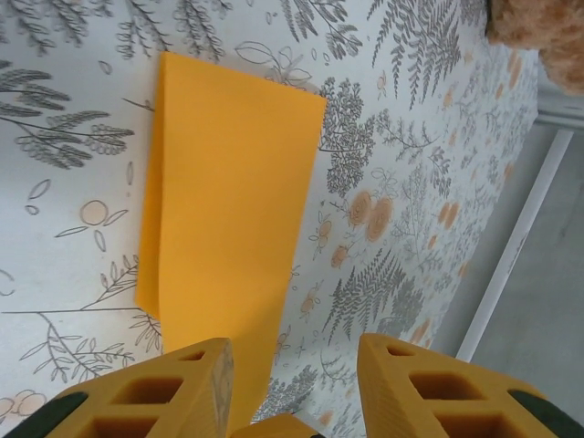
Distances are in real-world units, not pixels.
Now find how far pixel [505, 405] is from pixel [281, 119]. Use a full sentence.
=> The distance of pixel [281, 119] from pixel [505, 405] is about 5.6 in.
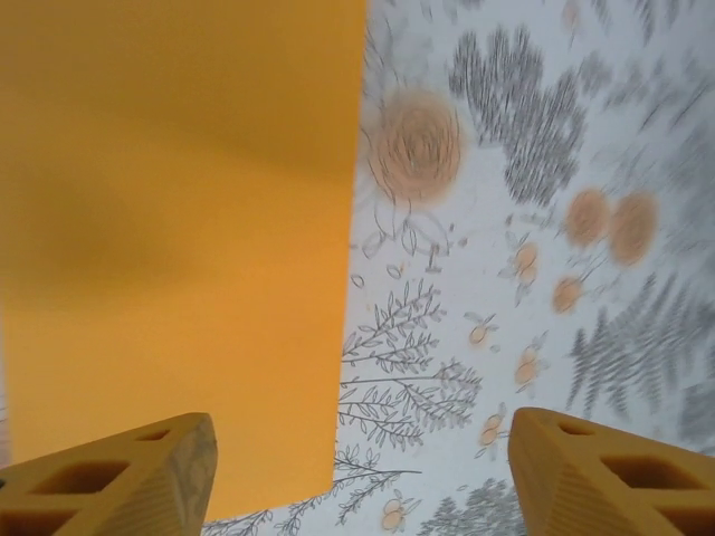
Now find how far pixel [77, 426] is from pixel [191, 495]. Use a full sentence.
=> The distance of pixel [191, 495] from pixel [77, 426] is about 2.5 in.
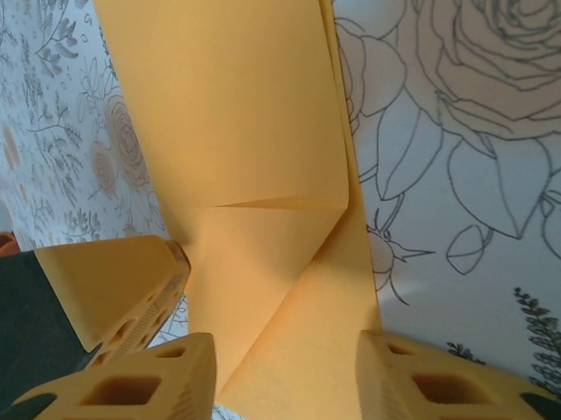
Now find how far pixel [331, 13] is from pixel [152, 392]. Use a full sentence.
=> The distance of pixel [152, 392] from pixel [331, 13] is about 3.1 in.
